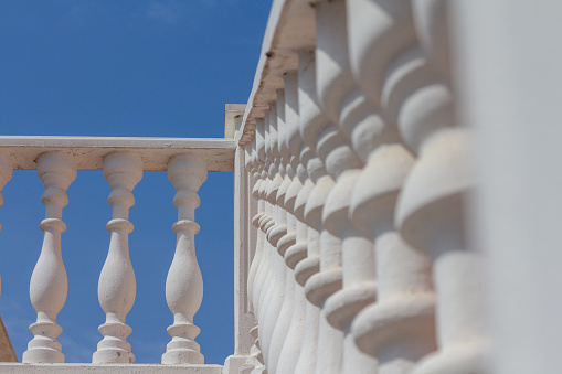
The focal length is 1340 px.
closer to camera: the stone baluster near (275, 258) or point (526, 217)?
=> point (526, 217)
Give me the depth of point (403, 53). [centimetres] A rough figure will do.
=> approximately 229 cm
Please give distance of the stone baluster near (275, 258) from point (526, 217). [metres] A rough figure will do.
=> approximately 1.46 m
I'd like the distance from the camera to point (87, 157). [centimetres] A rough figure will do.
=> approximately 422 cm
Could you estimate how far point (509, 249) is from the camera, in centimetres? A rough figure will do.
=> approximately 186 cm
